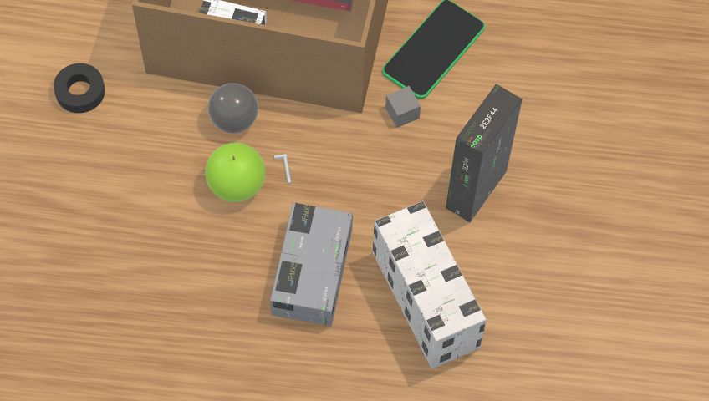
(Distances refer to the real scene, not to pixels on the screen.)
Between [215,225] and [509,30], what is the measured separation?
0.496 m

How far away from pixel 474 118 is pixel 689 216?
0.358m

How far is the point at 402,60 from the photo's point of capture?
7.214ft

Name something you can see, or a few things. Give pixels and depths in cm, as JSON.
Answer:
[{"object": "cube", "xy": [402, 106], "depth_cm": 213.8}]

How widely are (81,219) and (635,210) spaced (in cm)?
72.2

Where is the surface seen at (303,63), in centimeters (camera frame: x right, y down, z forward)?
(-6.5, -17.7, 208.5)

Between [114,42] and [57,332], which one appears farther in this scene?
[114,42]

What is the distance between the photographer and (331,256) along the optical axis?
202.5 cm

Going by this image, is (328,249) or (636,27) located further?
(636,27)

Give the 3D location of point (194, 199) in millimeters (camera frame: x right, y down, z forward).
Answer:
(-210, -2, 2112)

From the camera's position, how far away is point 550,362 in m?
2.021

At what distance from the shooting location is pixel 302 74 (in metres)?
2.111

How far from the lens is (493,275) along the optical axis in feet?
6.795

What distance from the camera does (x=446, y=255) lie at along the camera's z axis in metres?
1.974

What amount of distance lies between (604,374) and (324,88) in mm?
521

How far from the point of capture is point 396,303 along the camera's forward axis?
2.052 metres

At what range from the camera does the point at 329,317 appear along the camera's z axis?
200.9 centimetres
